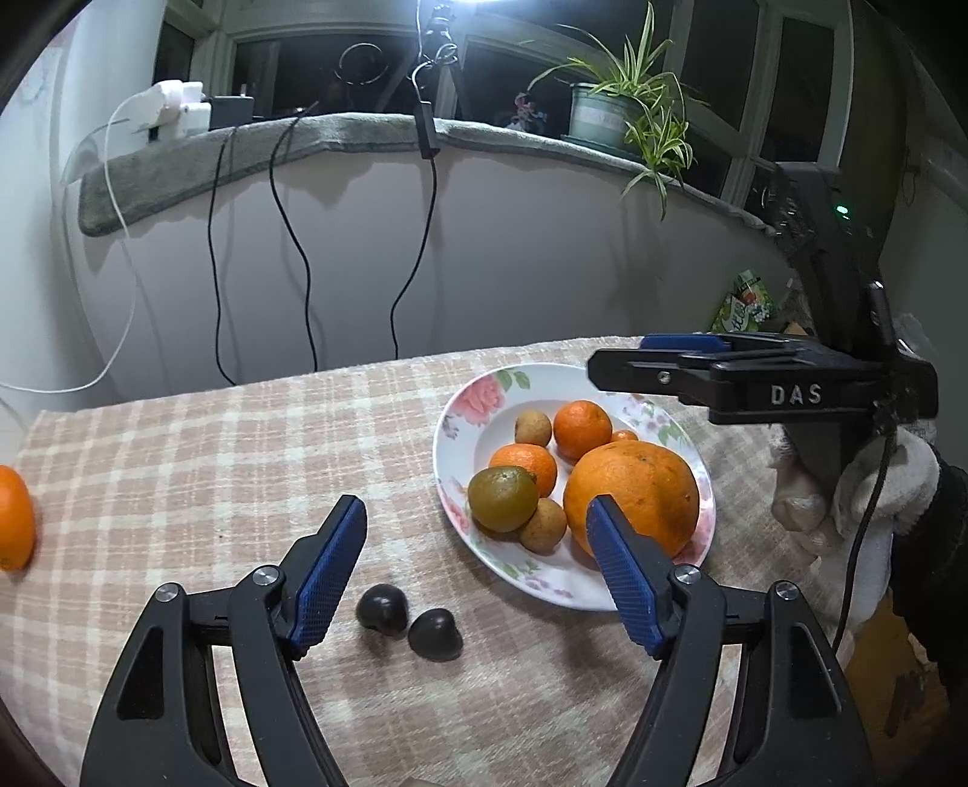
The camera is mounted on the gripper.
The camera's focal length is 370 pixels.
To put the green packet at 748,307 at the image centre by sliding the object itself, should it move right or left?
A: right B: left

B

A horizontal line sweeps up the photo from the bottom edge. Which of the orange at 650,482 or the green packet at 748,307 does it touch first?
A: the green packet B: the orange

B

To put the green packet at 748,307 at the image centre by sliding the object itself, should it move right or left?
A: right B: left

B

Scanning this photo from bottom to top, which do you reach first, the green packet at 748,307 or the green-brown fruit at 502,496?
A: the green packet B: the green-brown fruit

B

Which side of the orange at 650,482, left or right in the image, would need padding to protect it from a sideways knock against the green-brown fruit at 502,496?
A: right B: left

B

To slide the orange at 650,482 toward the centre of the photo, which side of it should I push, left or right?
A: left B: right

B

